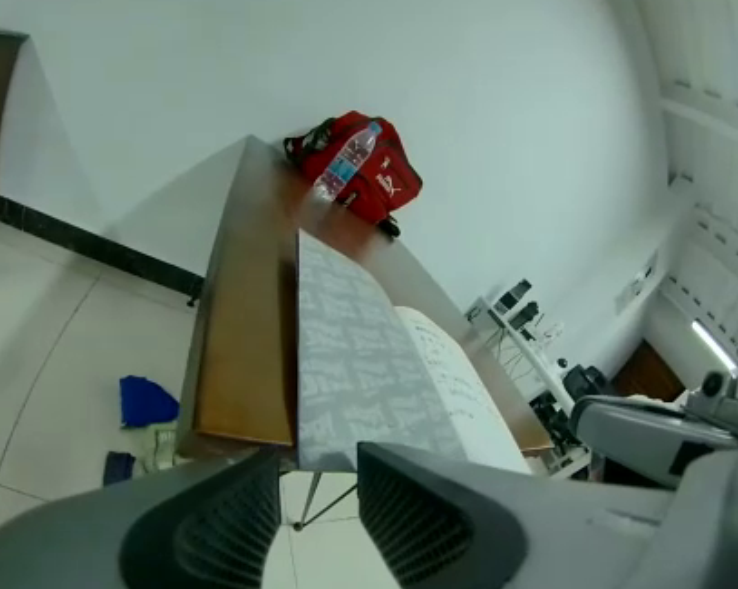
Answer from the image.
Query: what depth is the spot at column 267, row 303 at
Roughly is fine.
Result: 16 cm
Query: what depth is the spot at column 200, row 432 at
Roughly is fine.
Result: 8 cm
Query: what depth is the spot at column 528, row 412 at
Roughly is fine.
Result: 47 cm
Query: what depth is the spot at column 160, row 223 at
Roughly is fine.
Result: 82 cm
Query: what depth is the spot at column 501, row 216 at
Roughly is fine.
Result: 138 cm
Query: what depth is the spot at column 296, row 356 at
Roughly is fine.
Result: 14 cm
